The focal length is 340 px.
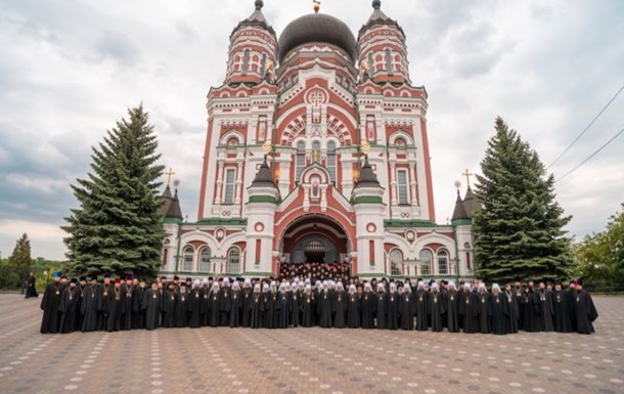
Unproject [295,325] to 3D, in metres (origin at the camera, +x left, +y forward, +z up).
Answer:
(0.55, 11.29, -4.23)

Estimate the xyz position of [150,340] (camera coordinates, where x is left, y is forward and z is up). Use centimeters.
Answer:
(404, 862, -359)

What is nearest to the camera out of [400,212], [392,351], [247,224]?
[392,351]

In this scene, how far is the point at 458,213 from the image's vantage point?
1941 centimetres

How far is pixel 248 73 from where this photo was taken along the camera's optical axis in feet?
90.2

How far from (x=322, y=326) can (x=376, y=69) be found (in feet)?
73.4

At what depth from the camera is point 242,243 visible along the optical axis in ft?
65.4

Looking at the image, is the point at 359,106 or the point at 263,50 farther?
the point at 263,50

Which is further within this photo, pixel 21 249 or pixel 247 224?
pixel 21 249

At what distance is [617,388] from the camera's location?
5.12 metres

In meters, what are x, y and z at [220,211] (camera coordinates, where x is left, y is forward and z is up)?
(6.02, 22.61, -0.94)

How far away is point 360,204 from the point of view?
55.3 feet

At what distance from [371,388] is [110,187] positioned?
1495 cm

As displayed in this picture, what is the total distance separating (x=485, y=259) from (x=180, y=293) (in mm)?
14208

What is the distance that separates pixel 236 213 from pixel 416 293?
1413 cm

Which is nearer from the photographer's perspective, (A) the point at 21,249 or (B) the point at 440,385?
(B) the point at 440,385

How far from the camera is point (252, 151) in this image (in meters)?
23.1

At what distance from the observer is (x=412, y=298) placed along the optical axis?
1110 cm

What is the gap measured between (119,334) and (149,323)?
0.93 m

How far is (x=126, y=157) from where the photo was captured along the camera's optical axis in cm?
1677

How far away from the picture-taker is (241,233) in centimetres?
1991

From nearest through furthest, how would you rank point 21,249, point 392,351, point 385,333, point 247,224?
point 392,351
point 385,333
point 247,224
point 21,249

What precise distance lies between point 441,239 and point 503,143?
6.04 meters
